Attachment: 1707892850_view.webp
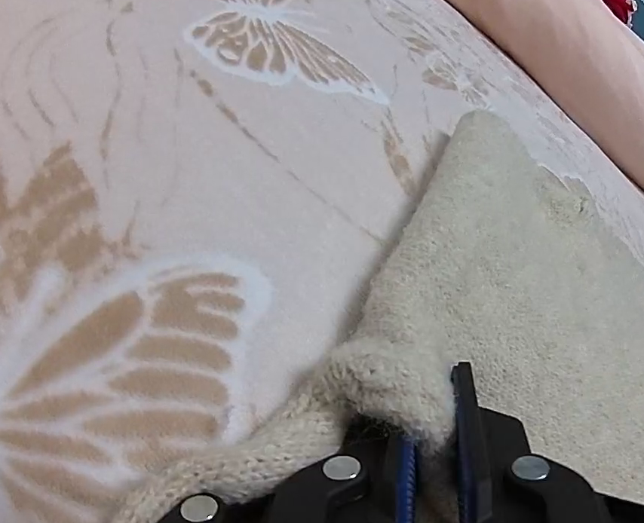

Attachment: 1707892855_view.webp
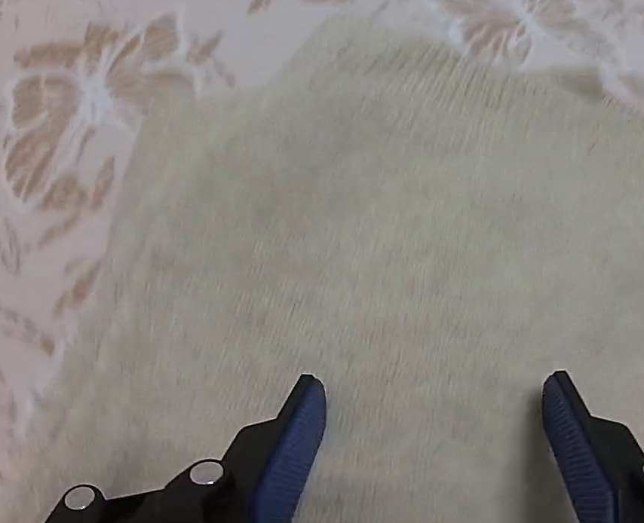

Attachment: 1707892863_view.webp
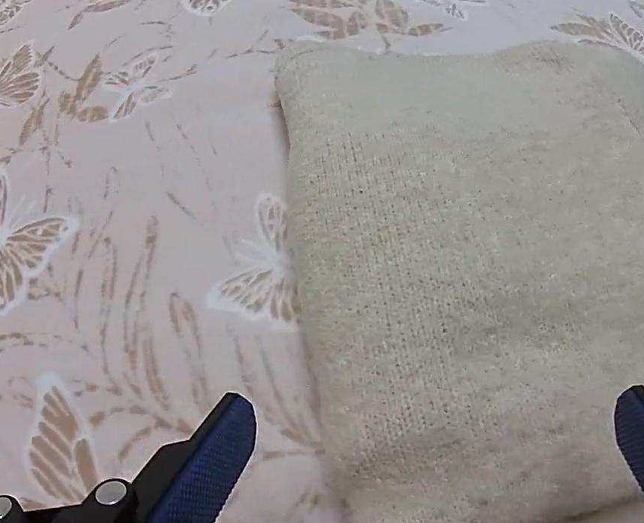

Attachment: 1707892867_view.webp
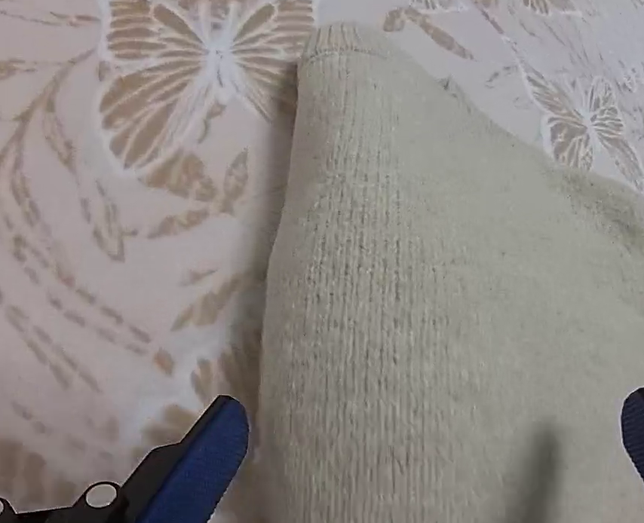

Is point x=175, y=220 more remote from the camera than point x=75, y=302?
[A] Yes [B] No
[A] Yes

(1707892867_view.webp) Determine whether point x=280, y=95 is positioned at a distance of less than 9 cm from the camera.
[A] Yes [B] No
[B] No

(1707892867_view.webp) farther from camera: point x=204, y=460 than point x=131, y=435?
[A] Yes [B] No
[B] No

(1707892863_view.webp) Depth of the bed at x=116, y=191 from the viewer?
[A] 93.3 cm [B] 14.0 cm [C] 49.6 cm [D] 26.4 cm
[D] 26.4 cm

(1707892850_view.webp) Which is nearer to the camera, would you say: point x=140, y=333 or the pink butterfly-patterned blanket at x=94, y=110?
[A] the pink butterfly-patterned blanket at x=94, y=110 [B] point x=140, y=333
[B] point x=140, y=333

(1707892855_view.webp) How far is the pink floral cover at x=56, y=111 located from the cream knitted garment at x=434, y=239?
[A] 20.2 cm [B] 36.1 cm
[A] 20.2 cm

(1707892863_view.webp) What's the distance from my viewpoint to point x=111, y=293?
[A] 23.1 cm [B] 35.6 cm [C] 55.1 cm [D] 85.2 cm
[A] 23.1 cm

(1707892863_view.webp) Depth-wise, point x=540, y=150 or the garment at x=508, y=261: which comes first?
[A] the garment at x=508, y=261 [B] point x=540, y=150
[A] the garment at x=508, y=261

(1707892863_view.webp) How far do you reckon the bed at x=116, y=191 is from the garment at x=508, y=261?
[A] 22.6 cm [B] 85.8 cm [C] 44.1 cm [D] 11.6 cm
[A] 22.6 cm

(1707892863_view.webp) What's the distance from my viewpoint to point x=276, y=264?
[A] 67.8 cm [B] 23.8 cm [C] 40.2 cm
[B] 23.8 cm

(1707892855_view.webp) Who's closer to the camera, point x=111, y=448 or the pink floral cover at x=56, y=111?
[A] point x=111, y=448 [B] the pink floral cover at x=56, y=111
[A] point x=111, y=448

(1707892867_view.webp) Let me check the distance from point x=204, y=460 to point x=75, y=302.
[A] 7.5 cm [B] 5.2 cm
[A] 7.5 cm

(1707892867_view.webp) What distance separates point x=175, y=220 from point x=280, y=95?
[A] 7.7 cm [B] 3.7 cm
[A] 7.7 cm

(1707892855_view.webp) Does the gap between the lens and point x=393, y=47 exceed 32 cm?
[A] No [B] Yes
[A] No

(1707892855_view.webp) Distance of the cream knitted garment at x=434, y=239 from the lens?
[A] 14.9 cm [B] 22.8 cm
[A] 14.9 cm

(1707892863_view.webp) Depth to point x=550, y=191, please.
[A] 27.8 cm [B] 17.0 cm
[B] 17.0 cm

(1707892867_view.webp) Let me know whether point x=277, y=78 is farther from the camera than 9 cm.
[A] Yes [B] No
[A] Yes

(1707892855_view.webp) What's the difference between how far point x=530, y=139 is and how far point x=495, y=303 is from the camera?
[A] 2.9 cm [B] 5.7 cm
[A] 2.9 cm

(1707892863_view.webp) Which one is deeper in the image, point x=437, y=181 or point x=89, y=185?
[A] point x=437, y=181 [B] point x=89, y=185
[B] point x=89, y=185

